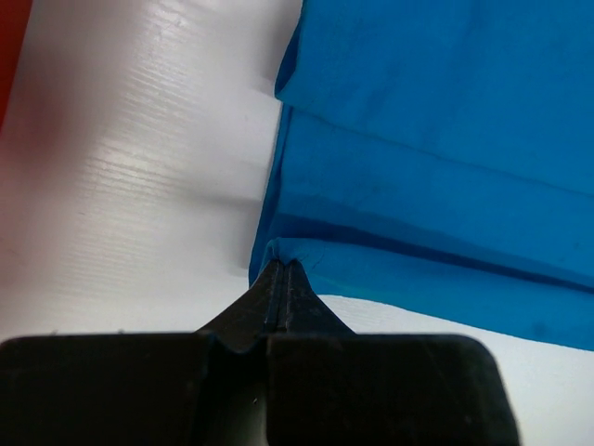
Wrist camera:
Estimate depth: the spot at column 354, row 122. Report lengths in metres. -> About 0.161 metres.
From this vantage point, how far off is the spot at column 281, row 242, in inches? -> About 6.8 inches.
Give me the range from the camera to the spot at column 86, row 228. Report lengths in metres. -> About 0.166 metres.
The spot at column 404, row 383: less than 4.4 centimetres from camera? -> Yes.
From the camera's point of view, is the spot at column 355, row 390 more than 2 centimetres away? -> Yes.
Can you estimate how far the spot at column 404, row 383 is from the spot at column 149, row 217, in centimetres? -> About 16.0 centimetres.
